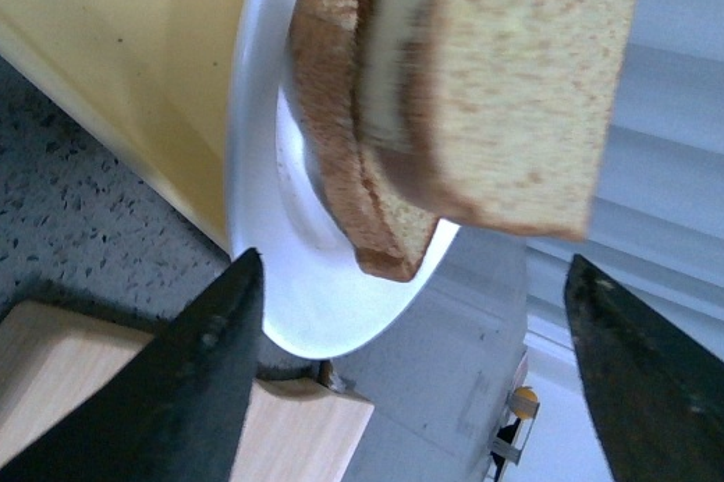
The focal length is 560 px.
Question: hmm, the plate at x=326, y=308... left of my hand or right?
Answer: Left

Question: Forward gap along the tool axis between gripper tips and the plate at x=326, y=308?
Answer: 4.8 centimeters

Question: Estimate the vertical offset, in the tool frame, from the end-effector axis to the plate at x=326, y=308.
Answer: Down: 5.6 centimeters

